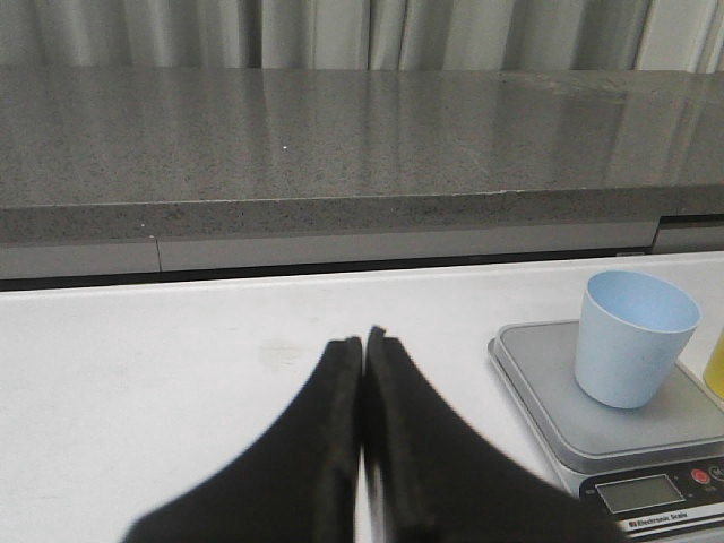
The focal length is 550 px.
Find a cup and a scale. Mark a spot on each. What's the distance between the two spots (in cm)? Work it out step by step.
Cup: pixel (632, 352), depth: about 38.3 cm
Scale: pixel (634, 420), depth: about 40.7 cm
Gap across the image: about 5.5 cm
Depth gap = 40.7 - 38.3 = 2.4 cm
Straight-line distance = sqrt(gap across the image^2 + depth gap^2) = sqrt(5.5^2 + 2.4^2) = 6.0 cm
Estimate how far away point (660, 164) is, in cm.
70.5
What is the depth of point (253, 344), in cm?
51.9
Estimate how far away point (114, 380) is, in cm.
47.2
